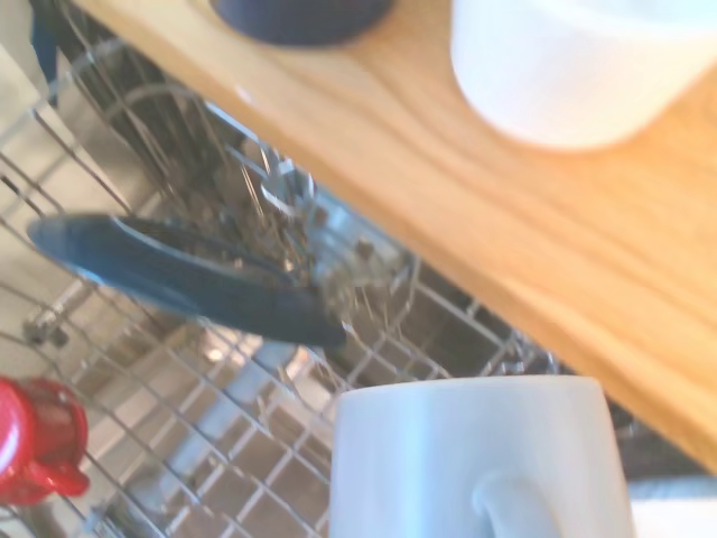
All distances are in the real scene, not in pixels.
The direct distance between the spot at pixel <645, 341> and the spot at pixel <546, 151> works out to 7.9 centimetres.
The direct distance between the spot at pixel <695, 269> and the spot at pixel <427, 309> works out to 31.5 centimetres.
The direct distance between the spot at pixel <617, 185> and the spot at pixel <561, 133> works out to 3.3 centimetres.
